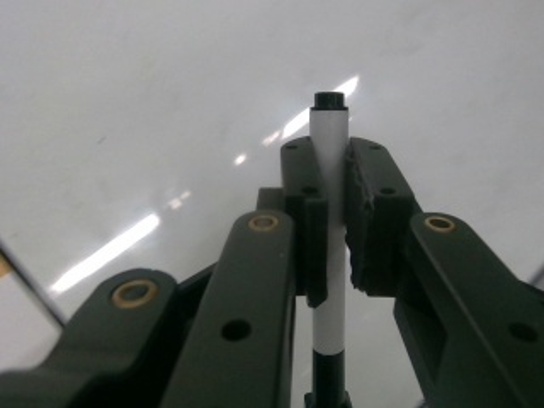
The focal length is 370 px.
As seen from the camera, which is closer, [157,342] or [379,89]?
[157,342]

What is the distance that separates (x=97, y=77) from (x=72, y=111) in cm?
1.7

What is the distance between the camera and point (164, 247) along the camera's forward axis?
0.494 feet

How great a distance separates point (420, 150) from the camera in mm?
176

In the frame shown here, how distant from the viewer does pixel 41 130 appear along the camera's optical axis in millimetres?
147

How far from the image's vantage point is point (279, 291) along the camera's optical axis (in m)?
0.06

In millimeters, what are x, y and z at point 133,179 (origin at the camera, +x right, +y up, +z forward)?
(-54, 10, 151)

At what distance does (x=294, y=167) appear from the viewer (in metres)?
0.10

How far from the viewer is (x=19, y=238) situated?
5.61 inches

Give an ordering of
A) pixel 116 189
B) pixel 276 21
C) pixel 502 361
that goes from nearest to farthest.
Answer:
1. pixel 502 361
2. pixel 116 189
3. pixel 276 21

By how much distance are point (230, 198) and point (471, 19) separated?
0.16 m

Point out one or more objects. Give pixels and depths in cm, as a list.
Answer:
- marker [332,153]: 10.8 cm

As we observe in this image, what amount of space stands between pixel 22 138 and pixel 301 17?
0.13m

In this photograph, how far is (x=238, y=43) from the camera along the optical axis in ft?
0.54

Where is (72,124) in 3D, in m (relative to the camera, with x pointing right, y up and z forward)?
(-0.077, 0.031, 0.149)

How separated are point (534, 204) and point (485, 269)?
0.16 meters

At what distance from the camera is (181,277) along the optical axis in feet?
0.49

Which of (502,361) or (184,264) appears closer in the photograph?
(502,361)
